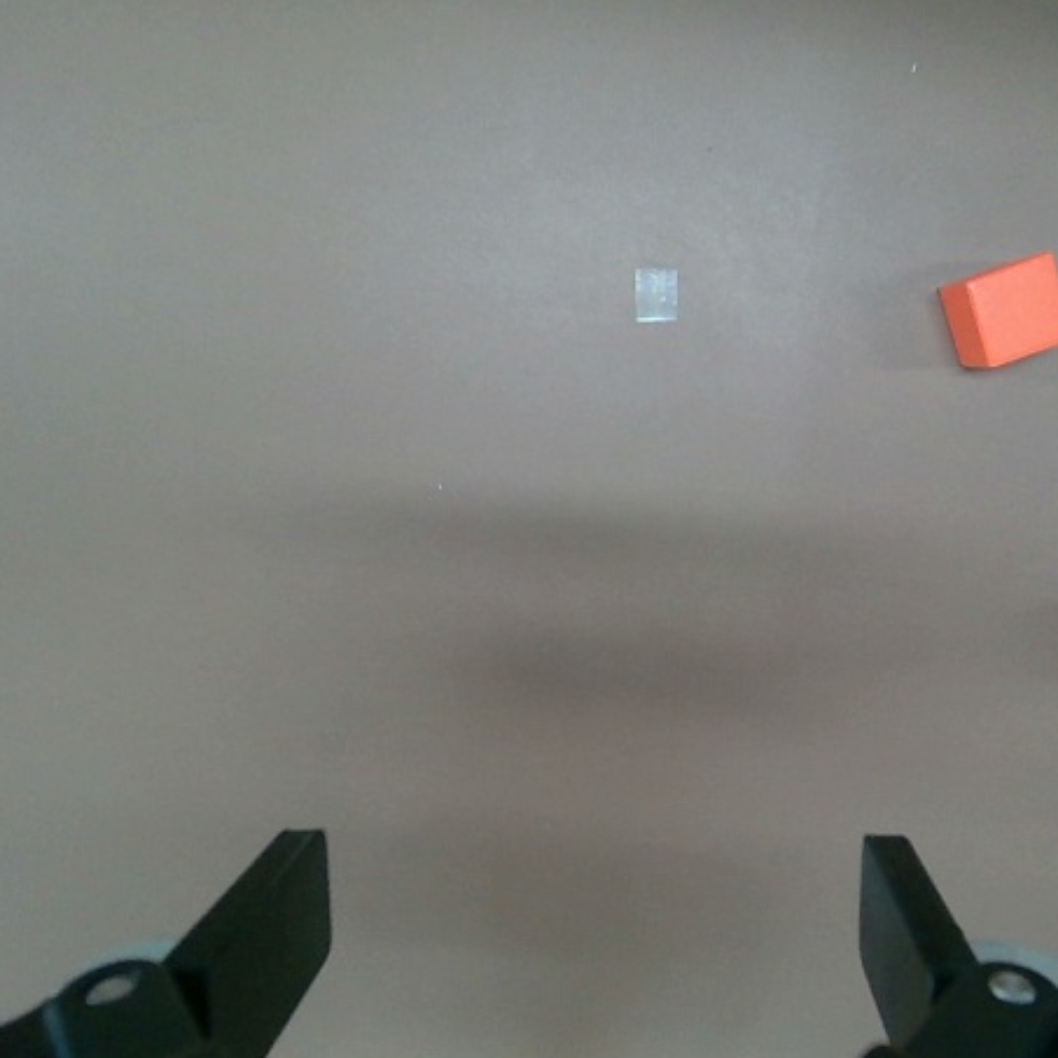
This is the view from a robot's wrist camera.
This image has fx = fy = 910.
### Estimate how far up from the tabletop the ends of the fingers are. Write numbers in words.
Forty centimetres.

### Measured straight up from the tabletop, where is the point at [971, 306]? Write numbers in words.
Four centimetres.

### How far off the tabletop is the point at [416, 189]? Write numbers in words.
Zero centimetres.

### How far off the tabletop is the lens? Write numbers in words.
Fifty-five centimetres.

